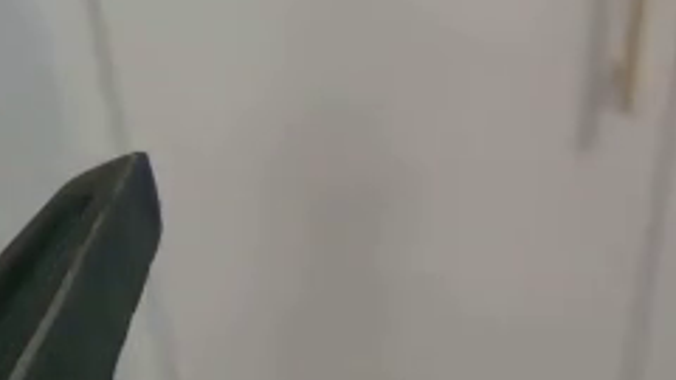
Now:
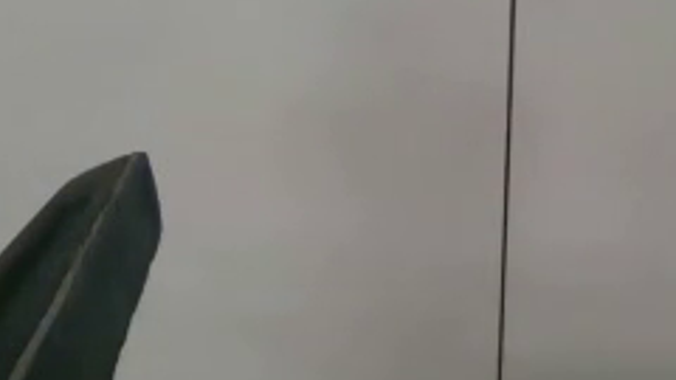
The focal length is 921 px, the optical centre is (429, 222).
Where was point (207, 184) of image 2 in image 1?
[405, 304]
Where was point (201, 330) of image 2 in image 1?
out of view
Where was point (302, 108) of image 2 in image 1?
[494, 245]
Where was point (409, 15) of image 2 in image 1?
[587, 177]
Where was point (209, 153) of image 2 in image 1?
[413, 280]
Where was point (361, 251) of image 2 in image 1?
[520, 357]
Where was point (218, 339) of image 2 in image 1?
out of view
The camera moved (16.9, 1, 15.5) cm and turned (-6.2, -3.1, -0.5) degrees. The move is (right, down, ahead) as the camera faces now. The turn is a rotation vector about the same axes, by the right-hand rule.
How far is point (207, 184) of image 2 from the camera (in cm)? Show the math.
Same point in image 1: (405, 304)
Lens distortion: small
Corrected for the turn = (405, 304) rotated by (6.2, 3.1, 0.5) degrees = (455, 204)
Disparity in x = 455 - 207 = 248 px
Pixels from centre = 455 - 429 = 26 px
Depth = (focal length * move right - pixels from centre * move ahead) / disparity = (921 * 16.9 - 26 * 15.5) / 248 = (15564.9 - 403) / 248 = 15161.9 / 248 = 61.1 cm
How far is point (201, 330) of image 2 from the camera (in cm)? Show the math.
Same point in image 1: out of view, so can't triangulate
Depth: about 70.7 cm
